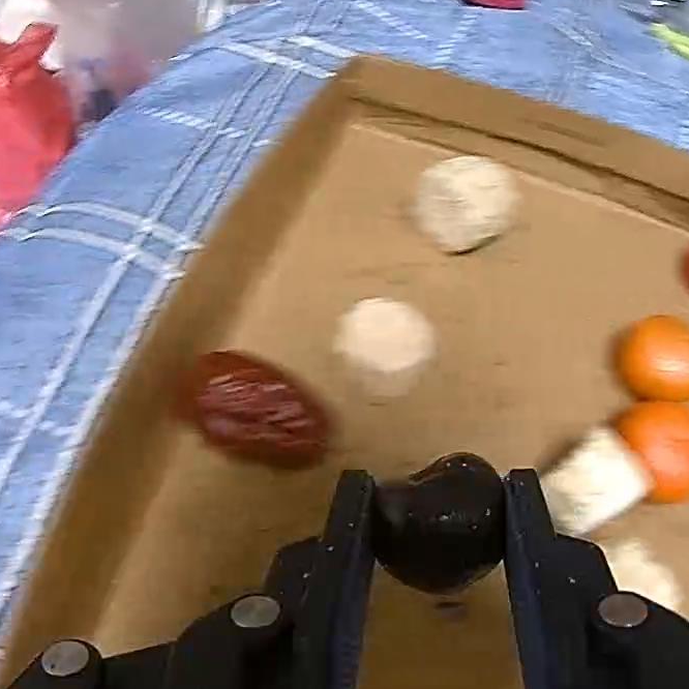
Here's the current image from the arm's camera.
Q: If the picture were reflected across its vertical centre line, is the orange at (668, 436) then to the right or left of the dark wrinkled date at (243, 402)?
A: Left.
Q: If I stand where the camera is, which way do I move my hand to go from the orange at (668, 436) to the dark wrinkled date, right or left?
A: Left.
